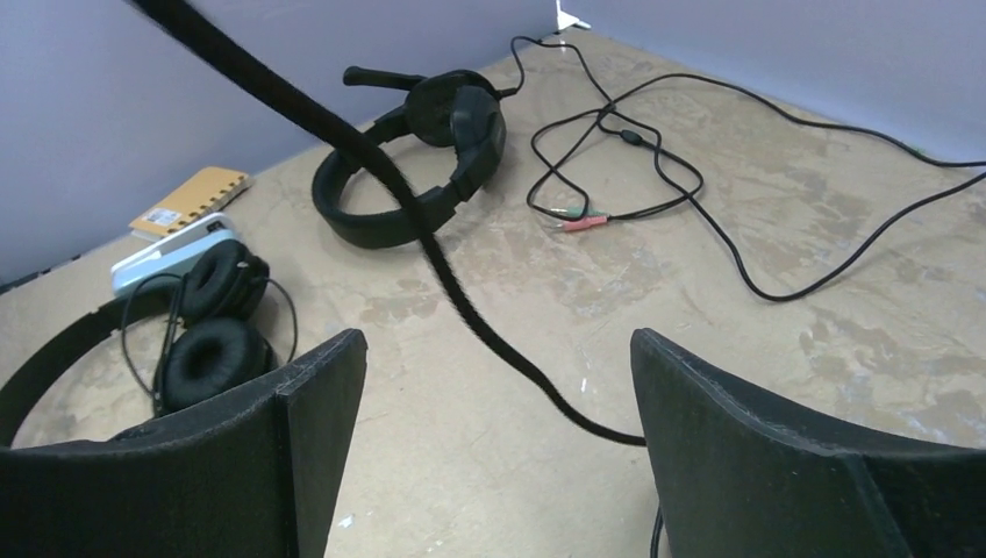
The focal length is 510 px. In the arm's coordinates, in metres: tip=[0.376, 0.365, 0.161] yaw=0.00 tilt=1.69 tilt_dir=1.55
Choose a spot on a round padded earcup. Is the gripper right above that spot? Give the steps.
Round padded earcup: at (220, 355)
Going straight down, the gripper lands at: (554, 523)
Offset right in the image ≈ -0.202 m
Offset up in the image ≈ 0.101 m
Image right, in the arm's axes = (cos(yaw), sin(yaw)) = (cos(0.00), sin(0.00)) = (1.000, 0.000)
Image up, in the arm's axes = (-sin(yaw), cos(yaw)) = (0.000, 1.000)
Move = offset right × image right + offset up × image up = -0.202 × (1.000, 0.000) + 0.101 × (0.000, 1.000) = (-0.202, 0.101) m
Goal = tip + move = (0.376, 0.365) + (-0.202, 0.101) = (0.174, 0.466) m
Distance to move = √((-0.202)² + 0.101²) = 0.226 m
Lined up (within 0.02 m)? 0.226 ≥ 0.02, so no
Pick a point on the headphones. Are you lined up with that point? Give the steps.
Headphones: at (463, 116)
Going straight down, the gripper lands at: (554, 523)
Offset right in the image ≈ -0.045 m
Offset up in the image ≈ 0.291 m
Image right, in the arm's axes = (cos(yaw), sin(yaw)) = (cos(0.00), sin(0.00)) = (1.000, 0.000)
Image up, in the arm's axes = (-sin(yaw), cos(yaw)) = (0.000, 1.000)
Move = offset right × image right + offset up × image up = -0.045 × (1.000, 0.000) + 0.291 × (0.000, 1.000) = (-0.045, 0.291) m
Goal = tip + move = (0.376, 0.365) + (-0.045, 0.291) = (0.331, 0.656) m
Distance to move = √((-0.045)² + 0.291²) = 0.294 m
Lined up (within 0.02 m)? 0.294 ≥ 0.02, so no
